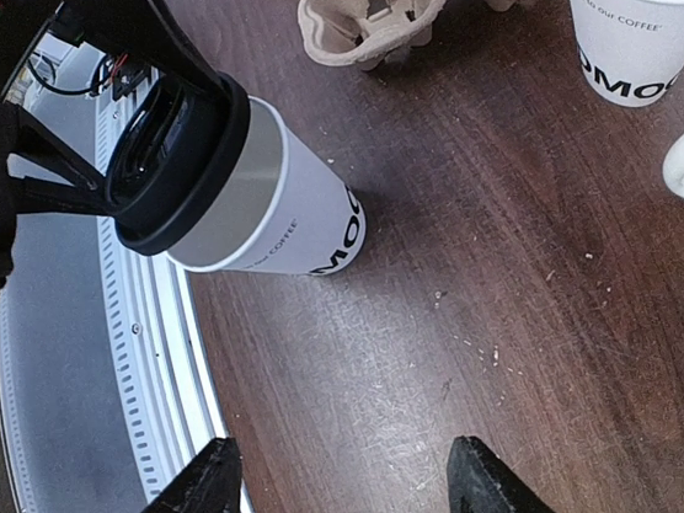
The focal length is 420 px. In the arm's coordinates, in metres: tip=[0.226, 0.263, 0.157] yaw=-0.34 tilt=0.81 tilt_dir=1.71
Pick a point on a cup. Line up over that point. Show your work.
Cup: pixel (639, 38)
Where the gripper would land: (459, 399)
Gap right in the image ≈ 0.119 m
Gap up in the image ≈ 0.147 m
Image right, in the arm's axes = (cos(yaw), sin(yaw)) = (cos(-0.34), sin(-0.34)) = (0.943, -0.333)
Image up, in the arm's axes = (-sin(yaw), cos(yaw)) = (0.333, 0.943)
Move = gap right * image right + gap up * image up = 0.119 * (0.943, -0.333) + 0.147 * (0.333, 0.943) = (0.161, 0.099) m
Goal = tip + move = (0.226, 0.263) + (0.161, 0.099) = (0.387, 0.362) m
Length of the move = sqrt(0.161^2 + 0.099^2) = 0.189 m
Lined up before the move (within 0.02 m)? 0.189 >= 0.02, so no
